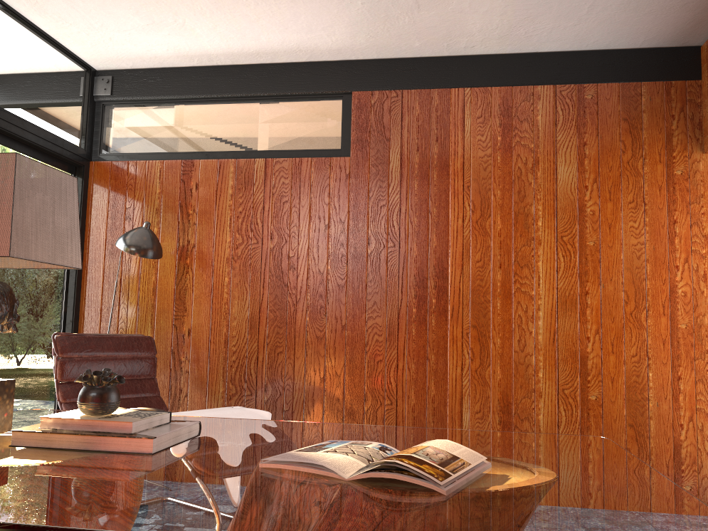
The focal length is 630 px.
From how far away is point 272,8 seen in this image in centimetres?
327

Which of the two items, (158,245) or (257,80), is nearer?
(158,245)

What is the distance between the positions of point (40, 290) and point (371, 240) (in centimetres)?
195

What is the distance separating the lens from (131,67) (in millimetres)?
4056

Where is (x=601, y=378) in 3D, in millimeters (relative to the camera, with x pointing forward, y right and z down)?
(3445, 1353, 616)

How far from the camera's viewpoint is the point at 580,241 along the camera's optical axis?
3536 millimetres

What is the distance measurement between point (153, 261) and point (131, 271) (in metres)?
0.15

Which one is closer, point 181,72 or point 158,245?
point 158,245

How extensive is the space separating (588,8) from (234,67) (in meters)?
2.09

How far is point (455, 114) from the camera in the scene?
12.2ft

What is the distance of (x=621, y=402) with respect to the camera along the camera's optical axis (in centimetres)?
341

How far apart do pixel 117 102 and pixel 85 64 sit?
0.29 m

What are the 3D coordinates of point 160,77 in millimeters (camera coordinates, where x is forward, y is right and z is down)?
(4034, -1237, -1203)

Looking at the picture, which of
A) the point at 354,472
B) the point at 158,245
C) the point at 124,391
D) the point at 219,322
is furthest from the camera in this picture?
the point at 219,322

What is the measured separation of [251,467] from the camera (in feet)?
4.43

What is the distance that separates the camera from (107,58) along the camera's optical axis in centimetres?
393

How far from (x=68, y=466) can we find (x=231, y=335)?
2477 mm

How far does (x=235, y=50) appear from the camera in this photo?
3767 mm

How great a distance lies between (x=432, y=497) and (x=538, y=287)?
8.48 feet

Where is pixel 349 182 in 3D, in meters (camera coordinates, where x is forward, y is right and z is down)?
(3.78, -0.03, -0.50)

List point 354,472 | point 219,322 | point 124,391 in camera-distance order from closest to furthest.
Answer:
point 354,472 < point 124,391 < point 219,322

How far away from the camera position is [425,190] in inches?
146

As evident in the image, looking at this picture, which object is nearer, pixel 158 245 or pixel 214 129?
pixel 158 245
